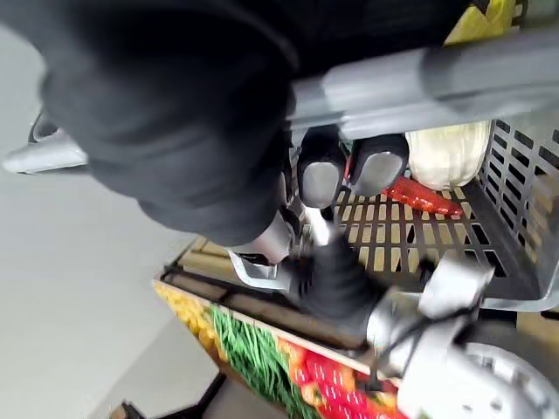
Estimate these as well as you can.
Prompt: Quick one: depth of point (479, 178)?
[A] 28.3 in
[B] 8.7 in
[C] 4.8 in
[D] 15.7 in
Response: D

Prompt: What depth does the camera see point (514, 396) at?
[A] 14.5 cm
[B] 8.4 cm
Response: A

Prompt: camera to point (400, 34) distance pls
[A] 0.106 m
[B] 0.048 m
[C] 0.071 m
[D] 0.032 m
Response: A

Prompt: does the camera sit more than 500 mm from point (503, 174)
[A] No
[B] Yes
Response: A

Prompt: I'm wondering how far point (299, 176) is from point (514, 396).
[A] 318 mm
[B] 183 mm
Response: B

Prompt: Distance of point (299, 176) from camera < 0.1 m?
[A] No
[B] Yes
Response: B

